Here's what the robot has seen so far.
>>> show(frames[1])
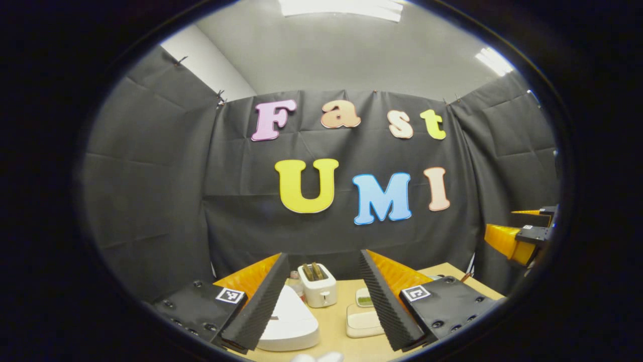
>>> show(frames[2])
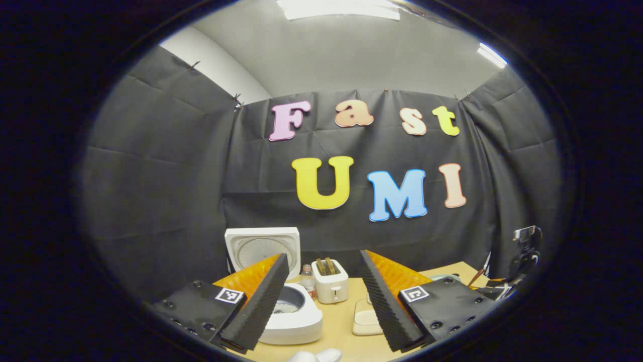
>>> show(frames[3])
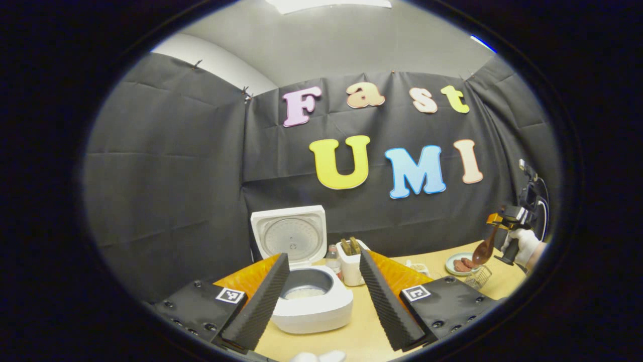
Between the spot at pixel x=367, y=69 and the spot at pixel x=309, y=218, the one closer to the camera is the spot at pixel x=309, y=218.
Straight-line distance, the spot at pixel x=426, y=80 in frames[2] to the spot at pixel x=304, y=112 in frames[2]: 2.300 meters.
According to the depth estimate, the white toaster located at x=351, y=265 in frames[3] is 0.530 meters from the camera.
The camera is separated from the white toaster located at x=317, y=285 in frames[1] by 0.512 meters.
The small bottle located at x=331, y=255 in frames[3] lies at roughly 0.588 meters from the camera.
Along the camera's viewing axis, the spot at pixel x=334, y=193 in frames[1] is 0.903 meters out.
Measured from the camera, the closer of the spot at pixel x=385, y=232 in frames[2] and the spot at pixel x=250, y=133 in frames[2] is the spot at pixel x=385, y=232 in frames[2].
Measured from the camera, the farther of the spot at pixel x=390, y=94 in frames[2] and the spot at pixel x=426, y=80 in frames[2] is the spot at pixel x=426, y=80 in frames[2].
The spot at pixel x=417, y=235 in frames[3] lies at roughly 0.806 meters from the camera.
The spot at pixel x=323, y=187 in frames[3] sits 0.955 meters from the camera.
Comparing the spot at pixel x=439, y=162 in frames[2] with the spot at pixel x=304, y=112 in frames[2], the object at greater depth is the spot at pixel x=304, y=112 in frames[2].
